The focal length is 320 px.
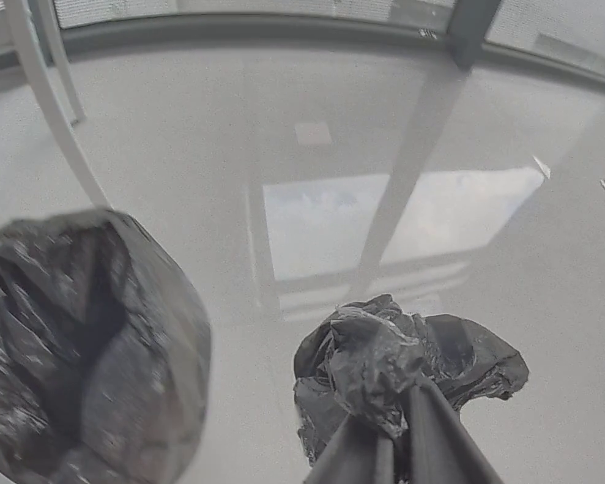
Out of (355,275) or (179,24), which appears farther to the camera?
(179,24)

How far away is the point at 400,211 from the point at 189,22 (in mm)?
885

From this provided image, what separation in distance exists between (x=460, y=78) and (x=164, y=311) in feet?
3.836

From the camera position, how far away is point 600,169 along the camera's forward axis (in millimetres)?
744

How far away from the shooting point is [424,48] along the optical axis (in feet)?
3.259

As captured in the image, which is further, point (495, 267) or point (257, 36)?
point (257, 36)

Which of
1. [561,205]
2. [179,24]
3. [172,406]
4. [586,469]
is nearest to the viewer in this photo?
[172,406]

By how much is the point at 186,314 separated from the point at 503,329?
49.7cm

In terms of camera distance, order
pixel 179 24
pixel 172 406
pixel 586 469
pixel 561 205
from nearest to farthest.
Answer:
pixel 172 406 → pixel 586 469 → pixel 561 205 → pixel 179 24

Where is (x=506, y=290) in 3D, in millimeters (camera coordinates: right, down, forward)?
(381, 100, 514)

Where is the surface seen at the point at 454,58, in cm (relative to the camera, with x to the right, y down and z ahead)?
(55.2, -71.4, 99.6)

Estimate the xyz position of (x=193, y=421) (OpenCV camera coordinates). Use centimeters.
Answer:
(-10.0, 15.1, 25.8)

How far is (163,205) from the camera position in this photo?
605 millimetres

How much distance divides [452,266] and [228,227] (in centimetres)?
41.7

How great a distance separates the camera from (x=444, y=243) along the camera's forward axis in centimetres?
57.1

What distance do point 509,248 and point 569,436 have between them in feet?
1.272

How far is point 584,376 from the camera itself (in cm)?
41.1

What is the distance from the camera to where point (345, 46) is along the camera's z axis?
97.5 centimetres

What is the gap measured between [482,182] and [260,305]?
57.4cm

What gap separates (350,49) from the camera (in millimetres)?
987

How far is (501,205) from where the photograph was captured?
0.631 meters

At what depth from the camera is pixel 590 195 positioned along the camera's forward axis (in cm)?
66.8

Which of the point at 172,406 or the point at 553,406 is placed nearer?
the point at 172,406
